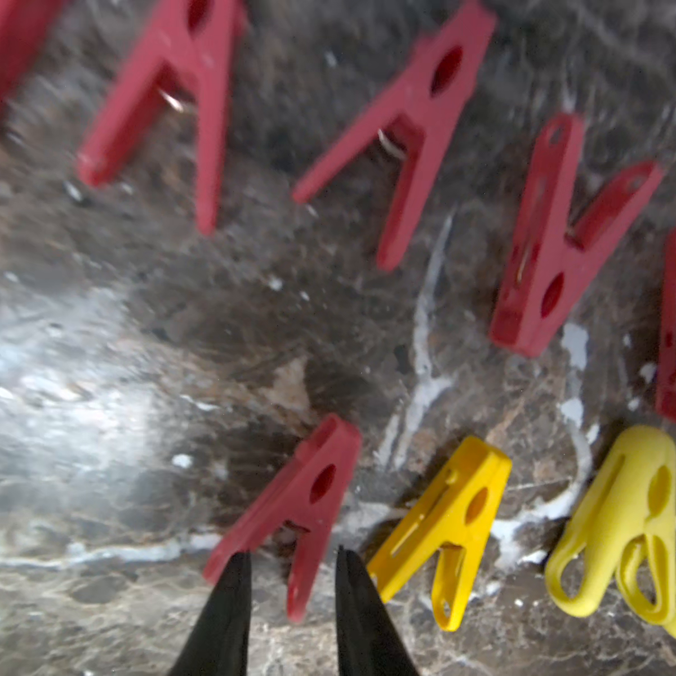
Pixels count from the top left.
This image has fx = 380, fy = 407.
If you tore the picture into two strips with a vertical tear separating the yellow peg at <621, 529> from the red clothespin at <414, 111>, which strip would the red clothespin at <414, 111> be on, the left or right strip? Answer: left
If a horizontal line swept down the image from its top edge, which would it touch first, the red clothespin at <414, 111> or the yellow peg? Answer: the red clothespin
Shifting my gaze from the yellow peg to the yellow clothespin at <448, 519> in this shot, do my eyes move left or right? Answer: left
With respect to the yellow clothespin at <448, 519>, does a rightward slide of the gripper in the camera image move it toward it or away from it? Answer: toward it
